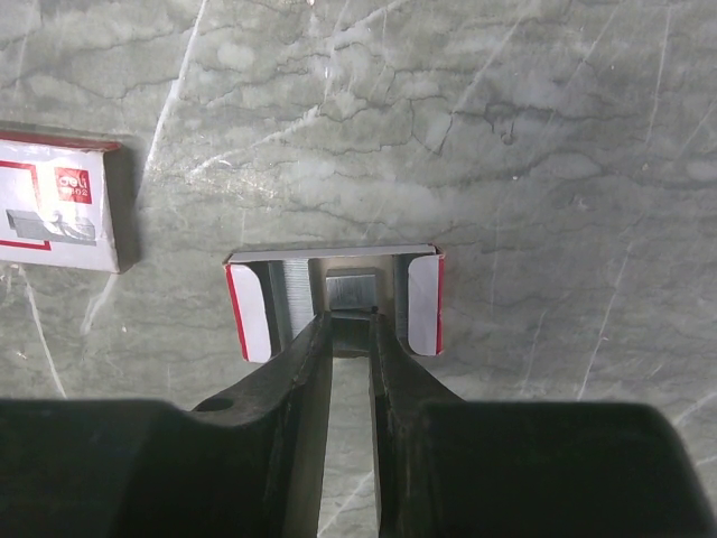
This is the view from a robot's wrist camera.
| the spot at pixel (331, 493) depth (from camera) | 20 centimeters. |
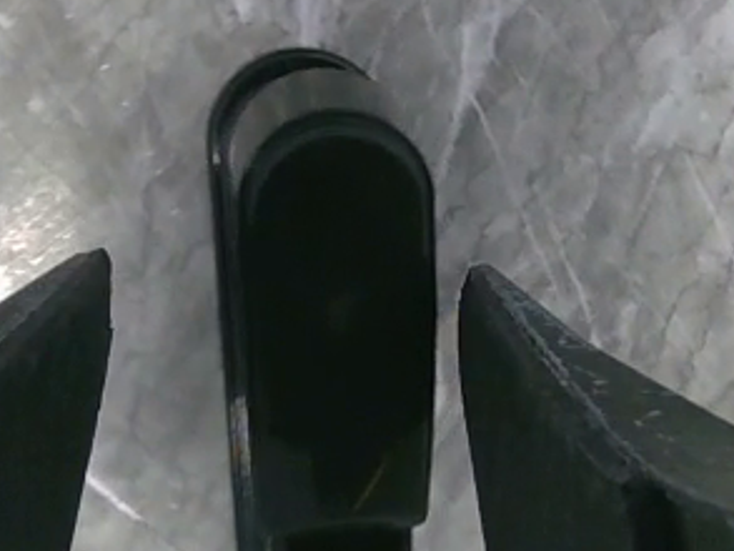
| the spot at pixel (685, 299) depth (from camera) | 21 centimeters. |
